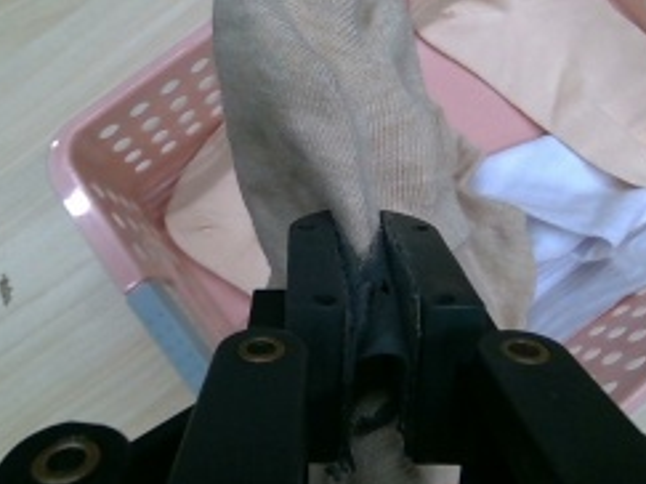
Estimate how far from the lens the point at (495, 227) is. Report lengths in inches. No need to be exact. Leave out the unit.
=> 10
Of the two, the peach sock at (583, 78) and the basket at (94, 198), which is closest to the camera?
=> basket
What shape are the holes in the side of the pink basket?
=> Small rounded ovals
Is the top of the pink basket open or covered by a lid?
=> Open, with no lid
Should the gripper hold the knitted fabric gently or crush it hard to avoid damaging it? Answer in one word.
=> Gently
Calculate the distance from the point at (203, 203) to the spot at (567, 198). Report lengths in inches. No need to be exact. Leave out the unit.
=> 7
